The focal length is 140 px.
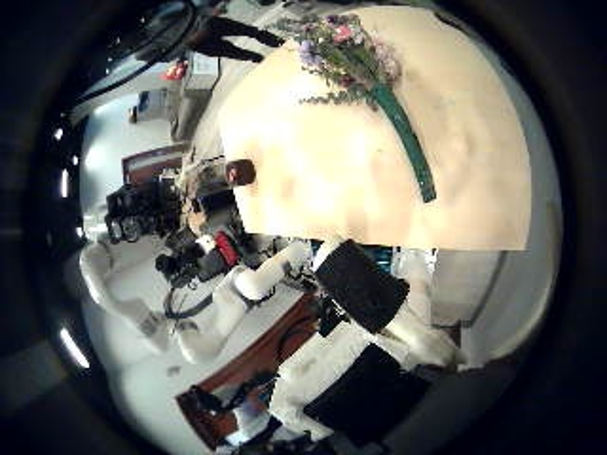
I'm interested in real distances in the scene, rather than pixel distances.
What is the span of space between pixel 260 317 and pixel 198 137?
4.09 meters

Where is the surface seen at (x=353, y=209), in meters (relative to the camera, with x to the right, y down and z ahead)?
(0.157, -0.041, 0.391)

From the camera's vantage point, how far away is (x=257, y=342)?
113.8cm

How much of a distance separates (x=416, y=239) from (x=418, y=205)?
0.09 meters

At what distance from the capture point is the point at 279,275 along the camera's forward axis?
50.4 cm

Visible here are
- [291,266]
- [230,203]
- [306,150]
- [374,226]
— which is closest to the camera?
[374,226]

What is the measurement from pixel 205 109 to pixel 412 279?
3.97 metres

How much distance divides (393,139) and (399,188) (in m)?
0.12

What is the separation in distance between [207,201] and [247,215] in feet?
5.80

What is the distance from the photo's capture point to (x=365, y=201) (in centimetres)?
36.2

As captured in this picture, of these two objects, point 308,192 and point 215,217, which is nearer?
point 308,192

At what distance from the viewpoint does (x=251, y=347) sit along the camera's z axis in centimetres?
108.2

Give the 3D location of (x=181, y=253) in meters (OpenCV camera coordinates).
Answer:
(-0.191, 0.047, 0.188)

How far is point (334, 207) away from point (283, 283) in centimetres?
192.9

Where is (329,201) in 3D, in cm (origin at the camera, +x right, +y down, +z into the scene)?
(9.4, -6.8, 43.2)

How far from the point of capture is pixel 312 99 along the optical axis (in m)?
0.33

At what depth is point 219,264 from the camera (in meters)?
2.11

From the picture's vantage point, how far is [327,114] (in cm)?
33.0

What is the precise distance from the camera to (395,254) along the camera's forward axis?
380 millimetres

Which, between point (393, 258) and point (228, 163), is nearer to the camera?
point (393, 258)

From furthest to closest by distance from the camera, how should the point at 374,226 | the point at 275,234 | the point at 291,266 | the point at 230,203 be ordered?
the point at 230,203 → the point at 275,234 → the point at 291,266 → the point at 374,226

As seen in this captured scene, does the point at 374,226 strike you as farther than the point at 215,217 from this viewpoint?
No

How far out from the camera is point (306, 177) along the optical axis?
1.477 feet
